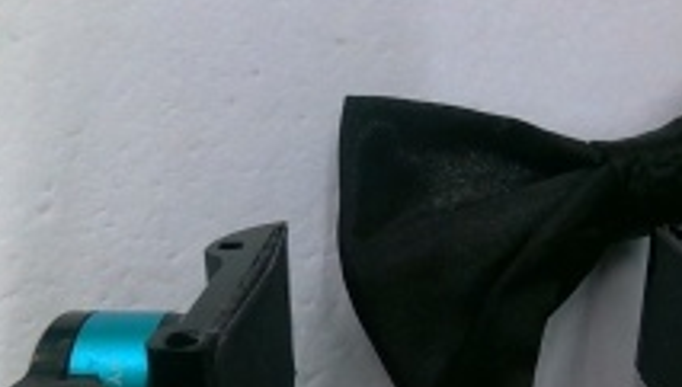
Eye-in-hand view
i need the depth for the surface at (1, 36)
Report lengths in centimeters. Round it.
Approx. 13 cm
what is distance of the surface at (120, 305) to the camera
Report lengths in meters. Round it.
Approx. 0.12 m
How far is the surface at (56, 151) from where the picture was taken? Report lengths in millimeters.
Approx. 125 mm
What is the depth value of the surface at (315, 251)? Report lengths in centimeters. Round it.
Approx. 12 cm
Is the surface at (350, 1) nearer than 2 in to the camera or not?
No
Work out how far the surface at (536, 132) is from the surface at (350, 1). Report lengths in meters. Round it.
Approx. 0.04 m
